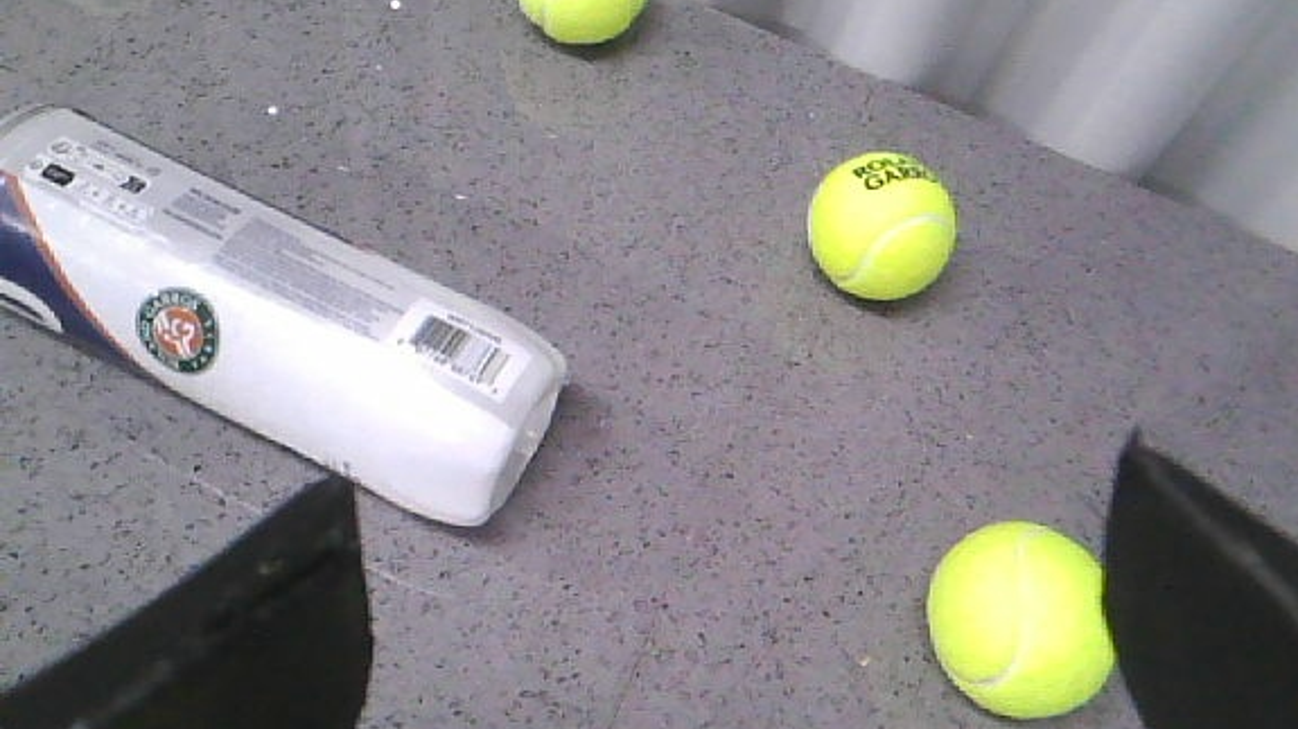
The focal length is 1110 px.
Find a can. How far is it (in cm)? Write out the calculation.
Position in the image: (389, 378)
Edges: (208, 407), (300, 221)
Size in pixels = √((300 - 208)² + (407 - 221)²) = 208 px
True size ≈ 7.1 cm
Depth = focal length × true size / size in pixels = 1110 × 7.1 / 208 = 37.9 cm
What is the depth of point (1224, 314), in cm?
58.5
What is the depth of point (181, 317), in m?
0.375
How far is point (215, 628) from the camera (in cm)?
8.5
